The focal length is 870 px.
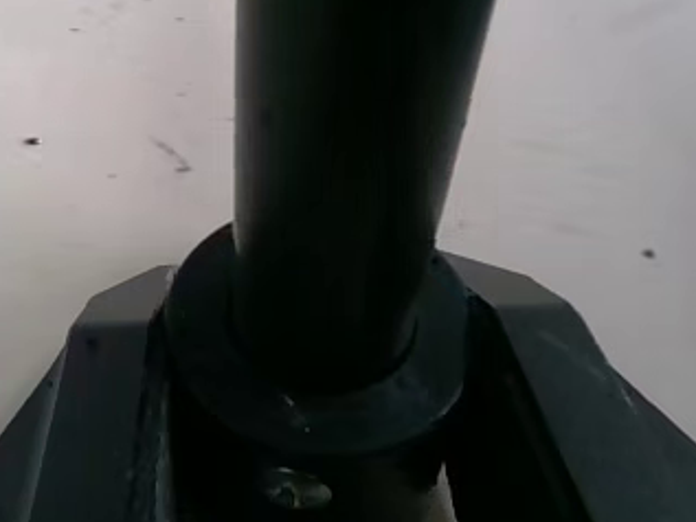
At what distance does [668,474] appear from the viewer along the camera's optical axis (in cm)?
6.7

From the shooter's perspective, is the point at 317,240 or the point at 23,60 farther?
the point at 23,60

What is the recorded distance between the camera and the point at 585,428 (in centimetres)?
6.7

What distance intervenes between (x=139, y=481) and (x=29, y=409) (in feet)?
0.042

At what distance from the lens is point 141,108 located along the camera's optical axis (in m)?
0.130

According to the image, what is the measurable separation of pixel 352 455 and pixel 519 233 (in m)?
0.063

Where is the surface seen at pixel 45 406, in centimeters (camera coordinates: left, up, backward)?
(2.4, -1.2, -6.7)

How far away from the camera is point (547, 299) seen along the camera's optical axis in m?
0.080

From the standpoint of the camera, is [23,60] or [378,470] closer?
[378,470]

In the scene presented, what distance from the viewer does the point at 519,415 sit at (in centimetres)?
7.0

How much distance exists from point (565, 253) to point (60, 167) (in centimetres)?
7.2

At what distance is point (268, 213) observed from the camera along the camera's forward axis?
0.064 meters

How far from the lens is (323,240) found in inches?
2.50

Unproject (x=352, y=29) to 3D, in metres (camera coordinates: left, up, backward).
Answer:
(0.000, 0.015, -0.054)

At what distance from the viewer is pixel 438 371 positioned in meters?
0.075

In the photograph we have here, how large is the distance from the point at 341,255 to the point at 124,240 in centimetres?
5.7

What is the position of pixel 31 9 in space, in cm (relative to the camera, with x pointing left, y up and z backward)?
(5.5, 4.4, -14.3)

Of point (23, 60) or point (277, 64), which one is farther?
point (23, 60)

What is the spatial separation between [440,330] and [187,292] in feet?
0.074

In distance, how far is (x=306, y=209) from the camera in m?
0.062
